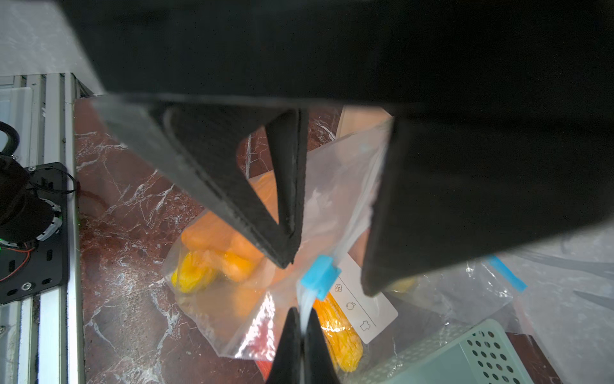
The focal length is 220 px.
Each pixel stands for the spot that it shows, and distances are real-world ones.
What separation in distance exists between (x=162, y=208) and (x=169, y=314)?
0.17 m

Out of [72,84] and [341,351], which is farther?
[72,84]

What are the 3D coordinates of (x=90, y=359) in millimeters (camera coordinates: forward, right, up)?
(286, -279, -207)

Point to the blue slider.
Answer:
[320, 276]

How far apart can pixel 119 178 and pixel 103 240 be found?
0.11 metres

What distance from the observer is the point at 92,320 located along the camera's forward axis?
0.30 meters

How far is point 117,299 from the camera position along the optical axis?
12.55 inches

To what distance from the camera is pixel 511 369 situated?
34.0 centimetres

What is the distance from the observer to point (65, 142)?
40.3 cm

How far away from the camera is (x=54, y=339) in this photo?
0.29 metres

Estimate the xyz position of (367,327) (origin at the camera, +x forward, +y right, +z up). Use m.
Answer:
(0.274, 0.086, -0.159)

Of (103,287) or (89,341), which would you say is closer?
(89,341)

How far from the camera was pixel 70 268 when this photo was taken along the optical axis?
0.32m

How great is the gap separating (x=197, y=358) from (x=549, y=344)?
672mm

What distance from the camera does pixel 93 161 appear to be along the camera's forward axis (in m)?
0.40

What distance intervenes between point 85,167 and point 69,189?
0.04 metres

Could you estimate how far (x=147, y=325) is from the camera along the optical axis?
12.32 inches

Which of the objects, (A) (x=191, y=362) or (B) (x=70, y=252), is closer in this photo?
(A) (x=191, y=362)
